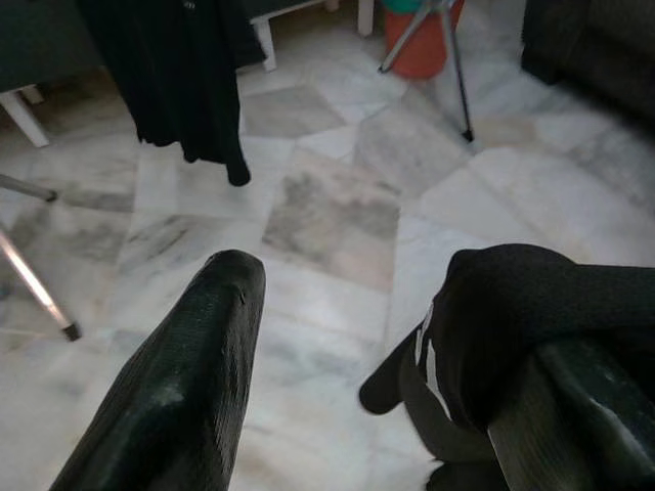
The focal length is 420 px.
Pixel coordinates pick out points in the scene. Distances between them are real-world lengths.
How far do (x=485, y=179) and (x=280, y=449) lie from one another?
0.723 meters

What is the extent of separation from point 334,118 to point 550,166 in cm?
55.3

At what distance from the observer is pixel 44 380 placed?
776 millimetres

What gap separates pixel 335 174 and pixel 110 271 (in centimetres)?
54.8

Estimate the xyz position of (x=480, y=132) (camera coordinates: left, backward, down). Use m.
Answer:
(-0.385, -1.053, -0.290)

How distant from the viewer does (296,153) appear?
104.3cm

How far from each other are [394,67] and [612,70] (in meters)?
0.536

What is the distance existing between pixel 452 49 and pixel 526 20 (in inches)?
11.32

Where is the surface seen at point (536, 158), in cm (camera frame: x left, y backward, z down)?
(-50.0, -99.3, -21.2)

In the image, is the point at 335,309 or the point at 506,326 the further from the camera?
the point at 335,309

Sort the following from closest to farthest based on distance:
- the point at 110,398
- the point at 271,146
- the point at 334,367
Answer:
the point at 110,398 → the point at 334,367 → the point at 271,146

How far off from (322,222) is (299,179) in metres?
0.143

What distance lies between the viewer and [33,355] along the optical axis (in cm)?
80.0

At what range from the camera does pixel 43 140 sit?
43.80 inches

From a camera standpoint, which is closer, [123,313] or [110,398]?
[110,398]

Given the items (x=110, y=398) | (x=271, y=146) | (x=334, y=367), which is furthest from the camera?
(x=271, y=146)

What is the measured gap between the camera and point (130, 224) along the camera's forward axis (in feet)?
3.102

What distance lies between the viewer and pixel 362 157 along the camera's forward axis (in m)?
1.027

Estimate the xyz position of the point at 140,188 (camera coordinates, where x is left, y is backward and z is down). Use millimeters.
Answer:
(464, -1006, -139)

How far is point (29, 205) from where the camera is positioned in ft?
3.283

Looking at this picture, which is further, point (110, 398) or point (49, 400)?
point (49, 400)

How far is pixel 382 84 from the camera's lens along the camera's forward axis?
1.187m

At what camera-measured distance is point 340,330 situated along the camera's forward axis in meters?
0.783
